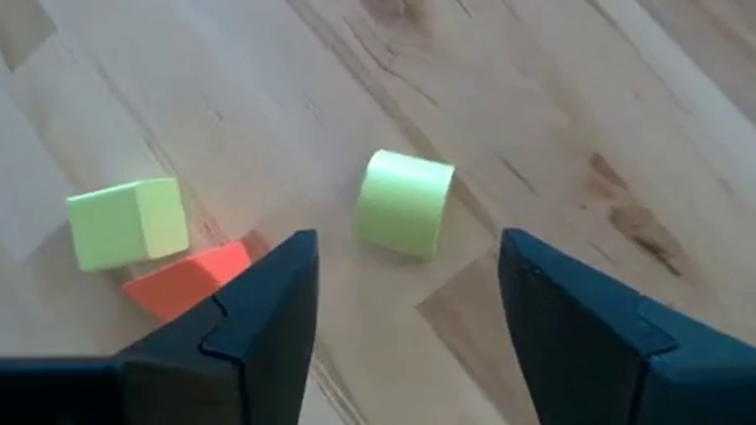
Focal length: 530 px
> To make the green cube located at column 128, row 223's bounding box enclose the light green cylinder block located at column 402, row 202 as well, do you extend it on the right or left side?
Right
> If the image were wrongly displayed as its mirror image, which way would one look from the green cube located at column 128, row 223 to find the light green cylinder block located at column 402, row 202, left or right?
Left
